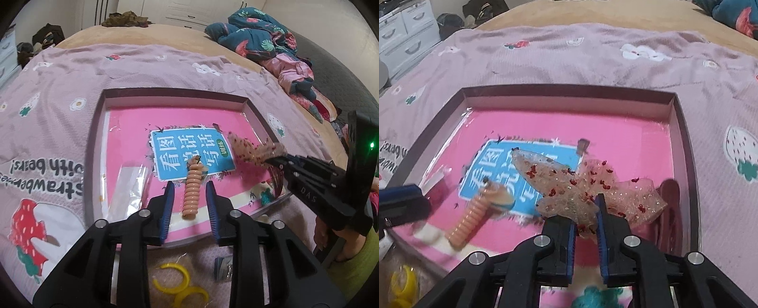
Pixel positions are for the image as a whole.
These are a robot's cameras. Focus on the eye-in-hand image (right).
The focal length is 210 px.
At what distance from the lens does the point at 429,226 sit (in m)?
0.178

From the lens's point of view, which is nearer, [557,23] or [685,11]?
[557,23]

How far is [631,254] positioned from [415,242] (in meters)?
0.217

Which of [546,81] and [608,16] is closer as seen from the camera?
[546,81]

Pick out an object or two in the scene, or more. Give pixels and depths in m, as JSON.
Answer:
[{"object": "sheer glitter bow", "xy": [586, 184], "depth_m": 0.141}]

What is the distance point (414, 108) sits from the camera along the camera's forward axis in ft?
1.080

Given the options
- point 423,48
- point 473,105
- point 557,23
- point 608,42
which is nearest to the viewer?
point 473,105

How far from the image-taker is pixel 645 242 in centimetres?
7.5

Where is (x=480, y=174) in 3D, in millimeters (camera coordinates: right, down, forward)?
(-96, 22, 213)

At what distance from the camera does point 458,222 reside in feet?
0.536

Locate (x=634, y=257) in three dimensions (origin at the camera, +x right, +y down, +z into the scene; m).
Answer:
(0.025, 0.040, 0.070)

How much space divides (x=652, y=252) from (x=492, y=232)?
0.480 feet

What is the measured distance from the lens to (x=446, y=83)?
1.216 ft

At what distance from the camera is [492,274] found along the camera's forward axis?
66 millimetres

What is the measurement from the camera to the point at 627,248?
73mm

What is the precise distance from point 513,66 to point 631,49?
0.741 ft

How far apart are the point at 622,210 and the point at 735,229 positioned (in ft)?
0.366

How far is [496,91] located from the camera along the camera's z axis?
0.889 feet
